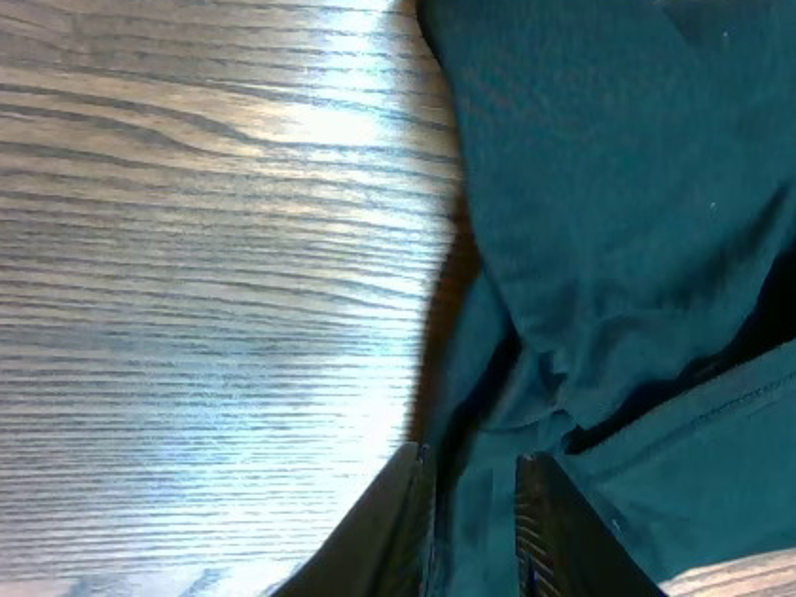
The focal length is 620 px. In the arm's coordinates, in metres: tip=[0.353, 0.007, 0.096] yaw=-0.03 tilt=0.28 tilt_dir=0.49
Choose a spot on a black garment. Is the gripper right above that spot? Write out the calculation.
Black garment: at (724, 144)
Going straight down, the gripper lands at: (395, 263)
Error right in the picture: about 0.100 m
Error up in the picture: about 0.037 m
Picture right, in the arm's axes = (cos(yaw), sin(yaw)) = (cos(-0.03), sin(-0.03)) = (1.000, -0.030)
Picture up, in the arm's axes = (-sin(yaw), cos(yaw)) = (0.030, 1.000)
Move = error right * picture right + error up * picture up = 0.100 * (1.000, -0.030) + 0.037 * (0.030, 1.000) = (0.101, 0.034) m
Goal = tip + move = (0.353, 0.007) + (0.101, 0.034) = (0.454, 0.041) m
Length of the move = sqrt(0.101^2 + 0.034^2) = 0.107 m
Lined up (within 0.02 m)? 0.107 >= 0.02, so no
